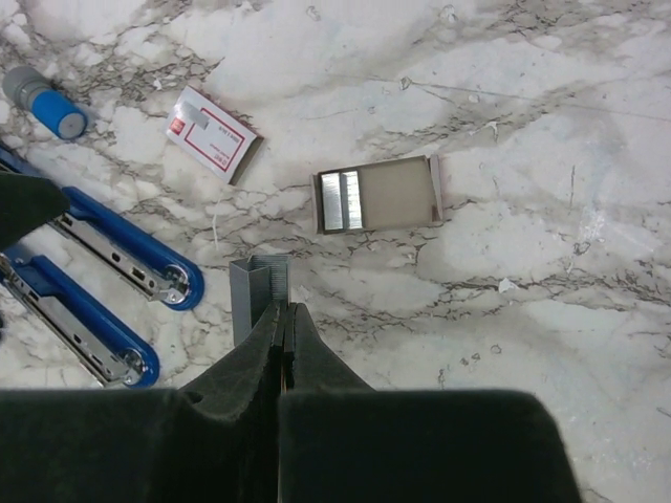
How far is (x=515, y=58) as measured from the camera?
260 millimetres

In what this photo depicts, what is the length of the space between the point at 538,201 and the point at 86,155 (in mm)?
331

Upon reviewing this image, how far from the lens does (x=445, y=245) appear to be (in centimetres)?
27.3

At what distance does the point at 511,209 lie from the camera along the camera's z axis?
262mm

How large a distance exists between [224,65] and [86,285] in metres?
0.206

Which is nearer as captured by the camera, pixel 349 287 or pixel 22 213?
pixel 22 213

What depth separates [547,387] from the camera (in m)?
0.258

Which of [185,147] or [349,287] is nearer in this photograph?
[349,287]

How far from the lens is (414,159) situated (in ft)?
0.902

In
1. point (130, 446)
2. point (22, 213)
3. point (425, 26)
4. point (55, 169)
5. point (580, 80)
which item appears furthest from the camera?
point (55, 169)

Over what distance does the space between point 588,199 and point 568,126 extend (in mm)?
41

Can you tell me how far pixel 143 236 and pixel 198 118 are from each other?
98 millimetres

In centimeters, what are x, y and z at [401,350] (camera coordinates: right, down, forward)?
(4.0, 6.1, 28.2)

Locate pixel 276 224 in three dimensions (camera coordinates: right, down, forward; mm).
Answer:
(-40, -18, 306)

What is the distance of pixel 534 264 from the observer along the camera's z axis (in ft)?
0.851

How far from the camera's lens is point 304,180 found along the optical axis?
299 mm

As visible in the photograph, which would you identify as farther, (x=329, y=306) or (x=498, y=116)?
(x=329, y=306)

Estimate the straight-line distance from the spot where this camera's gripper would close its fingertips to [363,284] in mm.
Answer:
144

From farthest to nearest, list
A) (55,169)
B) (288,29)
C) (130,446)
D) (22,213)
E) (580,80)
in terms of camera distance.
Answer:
(55,169), (288,29), (580,80), (22,213), (130,446)

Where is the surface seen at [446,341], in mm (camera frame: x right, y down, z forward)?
(65, 53, 274)

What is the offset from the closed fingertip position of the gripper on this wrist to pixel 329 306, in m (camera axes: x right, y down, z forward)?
(0.010, 0.016, 0.147)

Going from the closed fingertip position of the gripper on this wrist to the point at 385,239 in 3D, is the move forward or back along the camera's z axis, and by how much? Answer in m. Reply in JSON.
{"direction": "forward", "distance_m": 0.136}

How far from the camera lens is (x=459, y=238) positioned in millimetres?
271

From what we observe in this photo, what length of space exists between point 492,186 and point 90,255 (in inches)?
11.97

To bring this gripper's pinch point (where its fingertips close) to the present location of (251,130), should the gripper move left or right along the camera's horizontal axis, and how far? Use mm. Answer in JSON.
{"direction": "left", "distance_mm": 43}

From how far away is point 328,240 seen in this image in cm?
29.5

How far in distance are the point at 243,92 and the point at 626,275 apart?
25.6 centimetres
